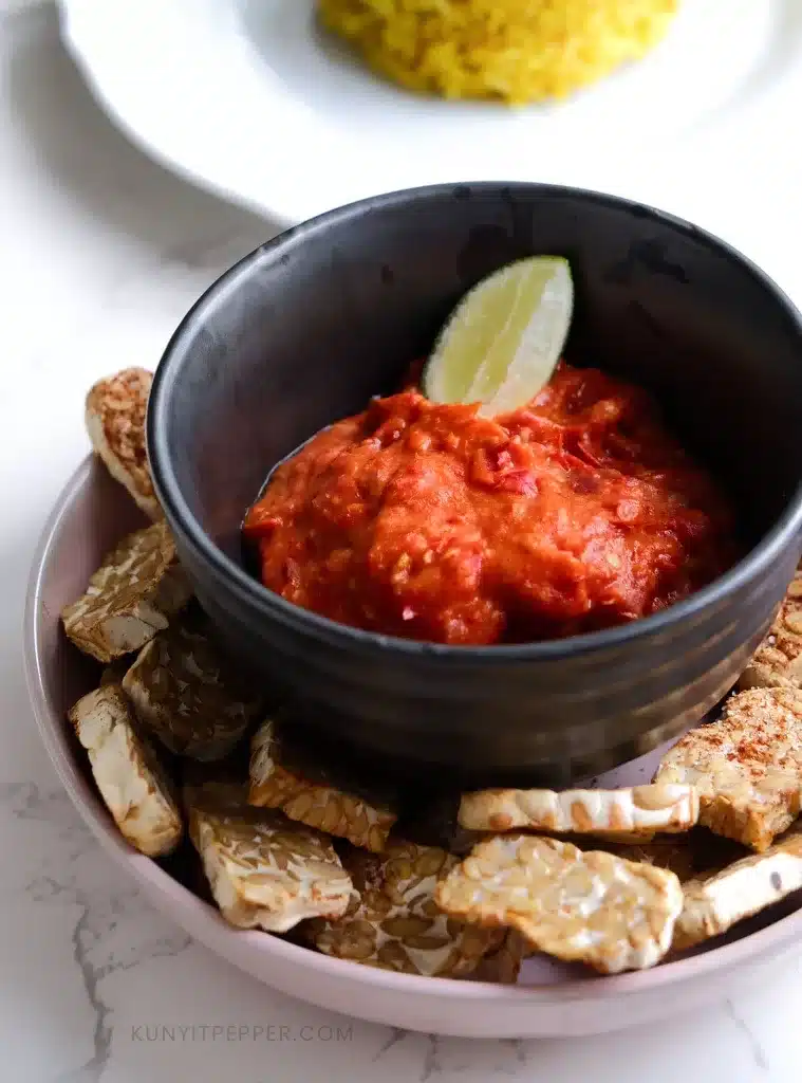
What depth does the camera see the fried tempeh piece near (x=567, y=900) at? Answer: 31.6 cm.
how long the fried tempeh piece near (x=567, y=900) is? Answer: 3.9 cm.
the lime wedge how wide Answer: 2.4 cm.
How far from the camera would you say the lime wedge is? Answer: 39.4 cm.
